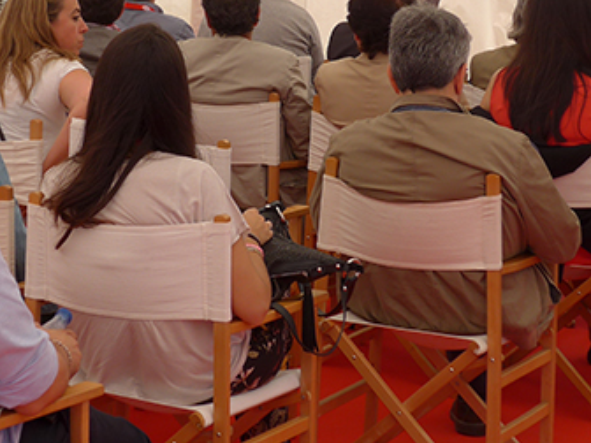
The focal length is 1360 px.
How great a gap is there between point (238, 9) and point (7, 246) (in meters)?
1.68

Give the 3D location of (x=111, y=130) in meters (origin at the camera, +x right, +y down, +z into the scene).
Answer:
(-0.34, -0.17, 2.54)

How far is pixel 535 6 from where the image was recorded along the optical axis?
3.74 metres

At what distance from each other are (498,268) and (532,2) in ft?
3.41

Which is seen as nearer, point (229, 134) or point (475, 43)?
point (229, 134)

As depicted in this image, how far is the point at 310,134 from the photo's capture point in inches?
166

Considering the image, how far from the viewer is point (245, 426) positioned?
2.83 metres

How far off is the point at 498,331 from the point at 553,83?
919 mm

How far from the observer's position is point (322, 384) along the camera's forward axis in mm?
4127

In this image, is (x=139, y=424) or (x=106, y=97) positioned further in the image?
(x=139, y=424)

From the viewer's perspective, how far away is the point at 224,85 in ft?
13.8

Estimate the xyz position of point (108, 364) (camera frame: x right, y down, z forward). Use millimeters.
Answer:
(-371, 283, 2703)

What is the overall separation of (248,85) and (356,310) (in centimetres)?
116

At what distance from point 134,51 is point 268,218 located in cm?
50

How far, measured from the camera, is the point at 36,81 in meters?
3.82

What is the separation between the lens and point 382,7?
13.2ft

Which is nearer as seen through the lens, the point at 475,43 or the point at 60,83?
the point at 60,83

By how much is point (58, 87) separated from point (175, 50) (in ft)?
4.39

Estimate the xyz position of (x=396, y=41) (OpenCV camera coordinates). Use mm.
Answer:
(238, -425, 3209)

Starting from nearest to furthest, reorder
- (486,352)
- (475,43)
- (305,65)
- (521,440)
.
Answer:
1. (486,352)
2. (521,440)
3. (305,65)
4. (475,43)

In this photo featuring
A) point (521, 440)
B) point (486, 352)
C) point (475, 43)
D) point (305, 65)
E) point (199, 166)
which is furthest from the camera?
point (475, 43)

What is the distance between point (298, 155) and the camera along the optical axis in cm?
443

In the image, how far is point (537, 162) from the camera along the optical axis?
310 cm
